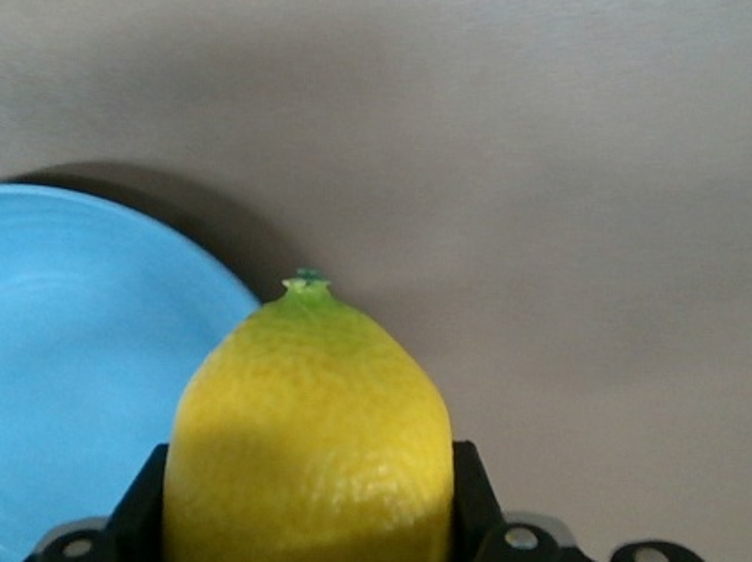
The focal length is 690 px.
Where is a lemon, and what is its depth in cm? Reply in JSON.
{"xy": [308, 482], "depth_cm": 11.3}
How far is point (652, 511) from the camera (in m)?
0.268
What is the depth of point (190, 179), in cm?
24.3
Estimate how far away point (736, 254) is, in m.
0.239
